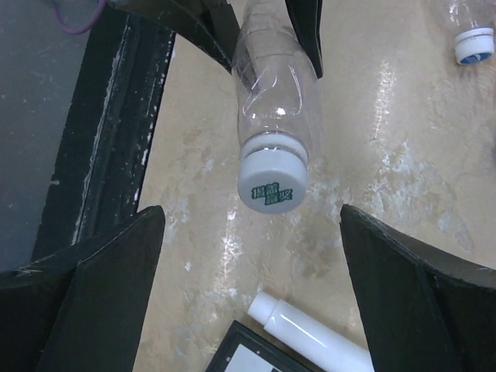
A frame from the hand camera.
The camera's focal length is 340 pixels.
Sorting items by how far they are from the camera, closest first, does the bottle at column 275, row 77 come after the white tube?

no

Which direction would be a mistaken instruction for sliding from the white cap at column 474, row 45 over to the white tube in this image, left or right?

right

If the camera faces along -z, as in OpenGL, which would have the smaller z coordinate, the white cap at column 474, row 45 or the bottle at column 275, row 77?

the white cap

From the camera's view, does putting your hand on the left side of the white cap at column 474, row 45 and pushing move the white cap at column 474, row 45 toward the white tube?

no

